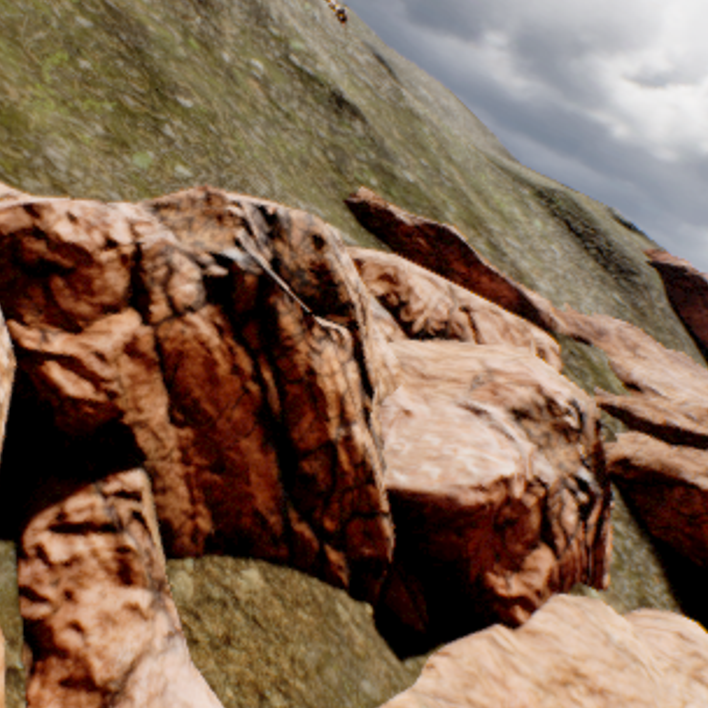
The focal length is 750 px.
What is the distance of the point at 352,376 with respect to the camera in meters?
26.1

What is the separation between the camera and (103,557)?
1746cm

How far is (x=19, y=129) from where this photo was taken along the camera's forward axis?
27.9 metres

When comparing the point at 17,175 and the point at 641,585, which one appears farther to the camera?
the point at 641,585

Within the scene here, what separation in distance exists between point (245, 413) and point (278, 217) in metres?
7.62

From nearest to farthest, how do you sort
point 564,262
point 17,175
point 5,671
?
point 5,671
point 17,175
point 564,262

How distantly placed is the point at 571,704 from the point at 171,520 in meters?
14.4

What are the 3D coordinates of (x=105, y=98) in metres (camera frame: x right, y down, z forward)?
(-12.41, -12.73, 35.03)

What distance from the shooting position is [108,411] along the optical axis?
18745 mm

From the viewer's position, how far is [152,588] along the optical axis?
696 inches

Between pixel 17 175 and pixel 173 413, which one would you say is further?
pixel 17 175

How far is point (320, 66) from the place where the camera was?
60.4 m

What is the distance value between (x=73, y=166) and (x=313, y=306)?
40.2 feet

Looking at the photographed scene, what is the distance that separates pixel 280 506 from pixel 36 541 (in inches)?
308

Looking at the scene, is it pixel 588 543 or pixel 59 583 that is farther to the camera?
pixel 588 543

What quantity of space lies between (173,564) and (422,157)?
52370 mm

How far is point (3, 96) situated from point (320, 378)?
18.0 meters

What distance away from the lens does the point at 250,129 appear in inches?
1767

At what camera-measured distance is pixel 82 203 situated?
68.0 ft

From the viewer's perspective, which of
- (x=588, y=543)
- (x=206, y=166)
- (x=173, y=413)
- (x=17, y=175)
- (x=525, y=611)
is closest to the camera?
(x=173, y=413)

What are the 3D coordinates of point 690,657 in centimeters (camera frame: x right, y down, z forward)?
(1260, 1173, 3236)

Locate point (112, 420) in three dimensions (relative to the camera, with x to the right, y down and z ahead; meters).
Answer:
(-6.40, 1.73, 18.84)

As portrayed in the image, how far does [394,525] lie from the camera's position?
26850 millimetres
